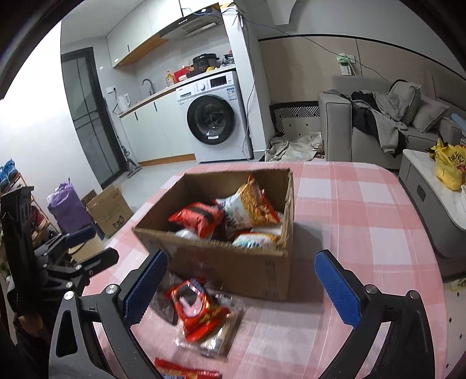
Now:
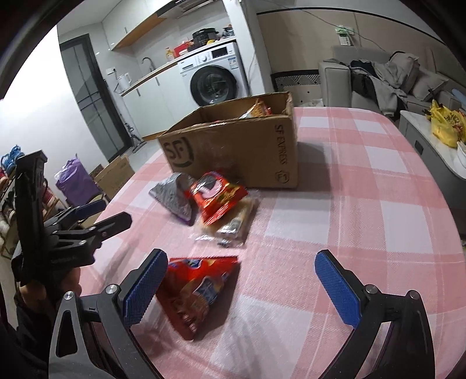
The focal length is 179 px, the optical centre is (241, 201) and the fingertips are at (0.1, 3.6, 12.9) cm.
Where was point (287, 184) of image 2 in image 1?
[275, 297]
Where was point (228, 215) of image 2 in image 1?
[209, 333]
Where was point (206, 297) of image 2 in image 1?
out of view
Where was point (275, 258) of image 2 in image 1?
[257, 375]
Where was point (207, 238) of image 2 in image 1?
[189, 347]
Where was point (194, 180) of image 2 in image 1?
[175, 280]
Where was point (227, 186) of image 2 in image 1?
[208, 308]
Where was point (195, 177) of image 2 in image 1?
[176, 274]
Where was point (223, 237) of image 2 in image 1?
[205, 351]
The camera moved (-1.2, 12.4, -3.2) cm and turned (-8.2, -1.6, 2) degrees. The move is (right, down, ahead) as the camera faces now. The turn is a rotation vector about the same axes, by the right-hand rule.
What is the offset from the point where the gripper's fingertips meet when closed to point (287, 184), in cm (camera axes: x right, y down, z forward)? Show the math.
In image 1: (275, 297)
Lens distortion: too large to triangulate
Estimated depth ≈ 26.4 cm
Right of the camera ≈ 7.0 cm
Down from the camera ≈ -2.7 cm
From the fingertips = (right, down, depth) - fingertips = (7.0, -2.7, 26.4) - (0.1, 3.6, 12.9) = (6.9, -6.3, 13.5) cm
If I closed now, would that point be between the fingertips? no
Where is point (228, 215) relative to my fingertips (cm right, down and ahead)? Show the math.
In image 1: (209, 333)
Lens distortion: too large to triangulate
Estimated depth ≈ 24.4 cm
Right of the camera = (x - centre x) * depth / focal length = (228 - 241) * 24.4 / 179 = -1.8 cm
Down from the camera = (y - centre y) * depth / focal length = (215 - 201) * 24.4 / 179 = 1.9 cm
From the fingertips = (right, down, depth) - fingertips = (-1.8, 1.9, 24.4) - (0.1, 3.6, 12.9) = (-1.9, -1.7, 11.5) cm
If I closed now, would that point be between the fingertips? no
